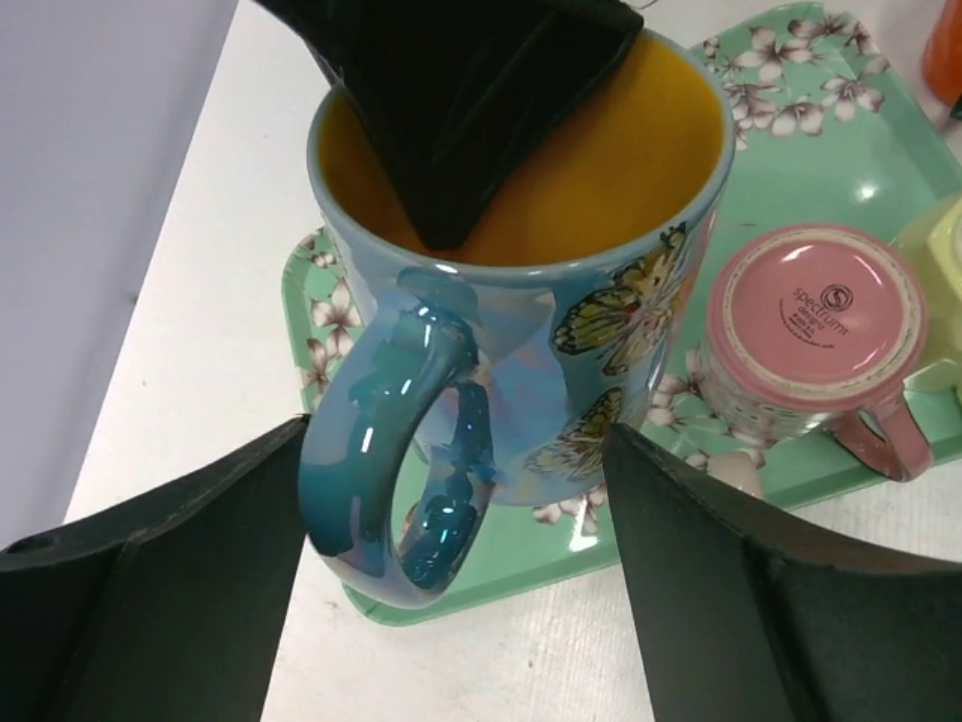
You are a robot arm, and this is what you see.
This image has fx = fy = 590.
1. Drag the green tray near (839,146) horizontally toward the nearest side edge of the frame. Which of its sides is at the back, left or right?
left
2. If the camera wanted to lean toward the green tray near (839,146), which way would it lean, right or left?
right
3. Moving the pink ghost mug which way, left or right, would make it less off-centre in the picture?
left
